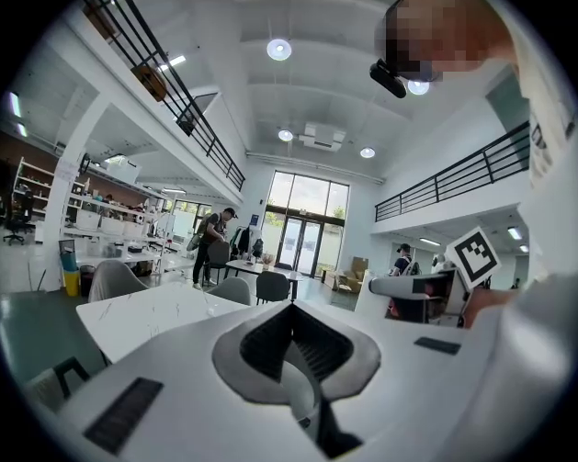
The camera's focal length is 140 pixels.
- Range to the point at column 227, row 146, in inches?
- I'd estimate 166.2 inches.
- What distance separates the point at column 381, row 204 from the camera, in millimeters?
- Approximately 5212 millimeters.
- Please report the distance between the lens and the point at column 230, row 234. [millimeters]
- Maybe 5675 millimeters.
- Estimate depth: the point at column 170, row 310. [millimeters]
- 514 millimeters or so.
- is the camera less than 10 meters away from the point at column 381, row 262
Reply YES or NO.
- YES.
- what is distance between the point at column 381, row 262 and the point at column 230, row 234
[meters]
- The distance is about 6.695 meters.
